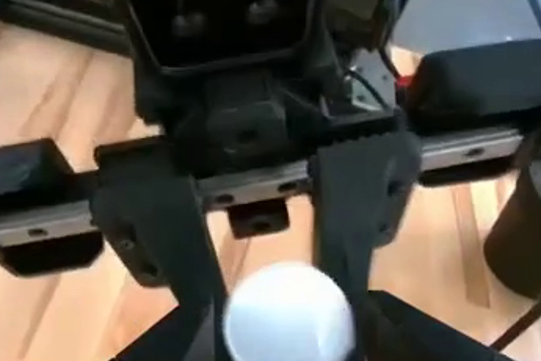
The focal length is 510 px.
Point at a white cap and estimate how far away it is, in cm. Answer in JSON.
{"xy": [289, 314], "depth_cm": 10.6}
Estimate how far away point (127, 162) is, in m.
0.147
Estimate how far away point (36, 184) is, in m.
0.145
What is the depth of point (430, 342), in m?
0.080
